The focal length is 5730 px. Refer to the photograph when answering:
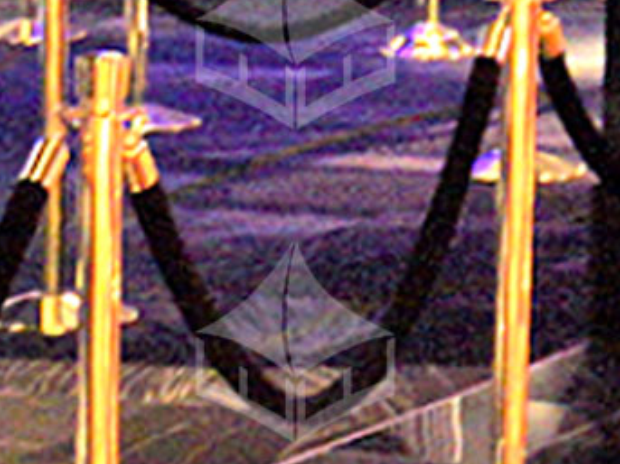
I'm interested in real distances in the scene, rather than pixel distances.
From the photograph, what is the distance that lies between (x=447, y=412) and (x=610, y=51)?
172cm

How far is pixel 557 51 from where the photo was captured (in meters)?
9.25

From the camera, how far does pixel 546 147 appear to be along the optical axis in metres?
17.1

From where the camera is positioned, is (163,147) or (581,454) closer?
(581,454)

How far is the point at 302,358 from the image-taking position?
11.9 meters

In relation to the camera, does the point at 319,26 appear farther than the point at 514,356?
Yes

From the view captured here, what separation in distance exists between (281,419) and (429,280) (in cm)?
219

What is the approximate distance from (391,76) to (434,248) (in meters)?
11.0

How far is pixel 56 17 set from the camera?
11.6m

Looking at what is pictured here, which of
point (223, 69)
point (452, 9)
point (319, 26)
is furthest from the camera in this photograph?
point (452, 9)

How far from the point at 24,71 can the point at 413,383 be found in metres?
8.06

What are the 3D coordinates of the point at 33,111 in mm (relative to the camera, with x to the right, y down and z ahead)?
(-861, -377, 17862)

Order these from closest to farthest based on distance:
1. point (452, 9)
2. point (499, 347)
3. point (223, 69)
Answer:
point (499, 347)
point (223, 69)
point (452, 9)

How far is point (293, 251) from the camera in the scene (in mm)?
13985

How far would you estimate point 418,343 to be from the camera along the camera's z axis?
12.4 m

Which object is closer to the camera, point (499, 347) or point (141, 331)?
point (499, 347)

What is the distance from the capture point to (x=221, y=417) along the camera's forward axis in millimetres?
11059

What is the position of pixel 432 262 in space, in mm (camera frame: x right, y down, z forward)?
(191, 48, 8891)

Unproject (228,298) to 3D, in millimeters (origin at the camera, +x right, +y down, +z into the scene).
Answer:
(-182, 150, 12849)

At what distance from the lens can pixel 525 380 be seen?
926 centimetres

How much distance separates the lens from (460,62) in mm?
20783

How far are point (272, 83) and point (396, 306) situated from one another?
10440 mm

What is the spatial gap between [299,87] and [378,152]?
2.15 meters
